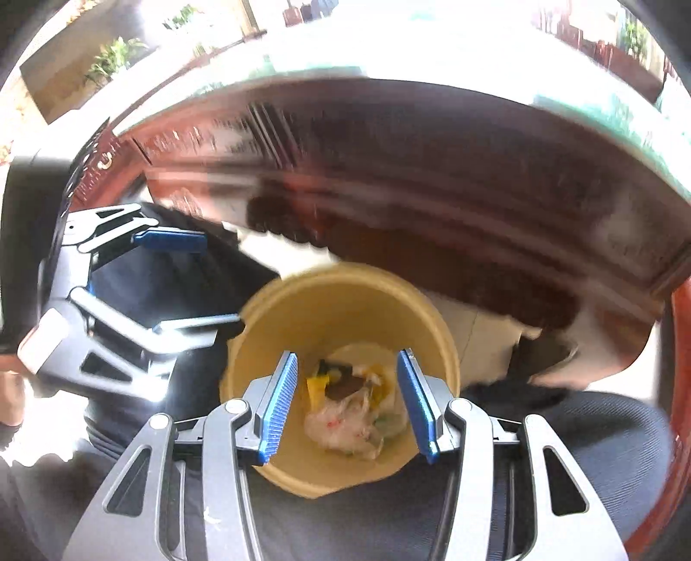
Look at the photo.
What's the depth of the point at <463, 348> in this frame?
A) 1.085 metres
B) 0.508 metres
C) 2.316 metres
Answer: B
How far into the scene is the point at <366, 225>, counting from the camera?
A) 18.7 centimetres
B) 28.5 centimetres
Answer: B
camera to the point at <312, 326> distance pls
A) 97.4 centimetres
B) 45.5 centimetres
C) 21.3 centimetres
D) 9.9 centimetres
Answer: B
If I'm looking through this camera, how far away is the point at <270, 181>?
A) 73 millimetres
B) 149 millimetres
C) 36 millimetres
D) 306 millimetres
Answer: D
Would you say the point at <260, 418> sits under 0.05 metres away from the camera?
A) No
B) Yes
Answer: A
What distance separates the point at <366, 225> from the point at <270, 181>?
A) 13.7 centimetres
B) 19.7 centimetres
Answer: A
